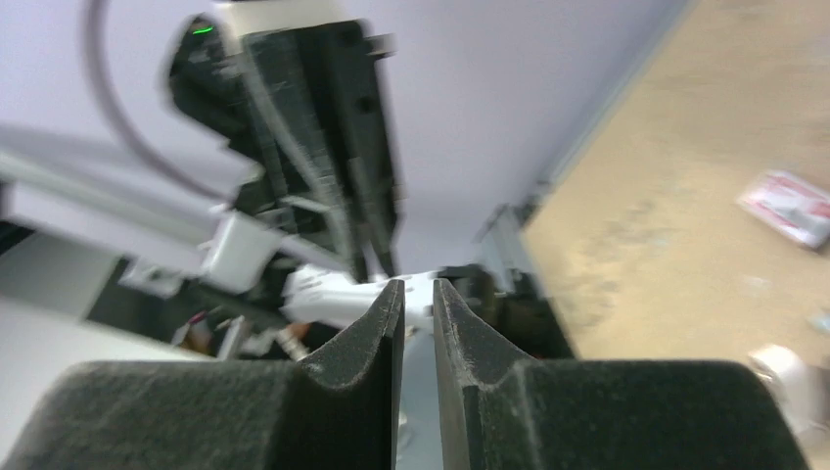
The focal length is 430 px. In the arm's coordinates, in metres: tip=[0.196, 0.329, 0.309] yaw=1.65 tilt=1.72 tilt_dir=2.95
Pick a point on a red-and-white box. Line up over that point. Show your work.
Red-and-white box: pixel (782, 200)
Spot straight below the gripper: right of the image
Offset right in the image ≈ 0.083 m (measured parallel to the ground, though from here the point appears left of the landing spot)
Offset up in the image ≈ 0.173 m
Image right, in the arm's axes = (cos(yaw), sin(yaw)) = (cos(1.65), sin(1.65)) = (-0.079, 0.997)
Image up, in the arm's axes = (-sin(yaw), cos(yaw)) = (-0.997, -0.079)
Move = offset right × image right + offset up × image up = 0.083 × (-0.079, 0.997) + 0.173 × (-0.997, -0.079) = (-0.179, 0.069) m
Goal = tip + move = (0.196, 0.329) + (-0.179, 0.069) = (0.017, 0.398) m
Length of the move = √((-0.179)² + 0.069²) = 0.192 m
Lined up before the move (within 0.02 m)? 0.192 ≥ 0.02, so no
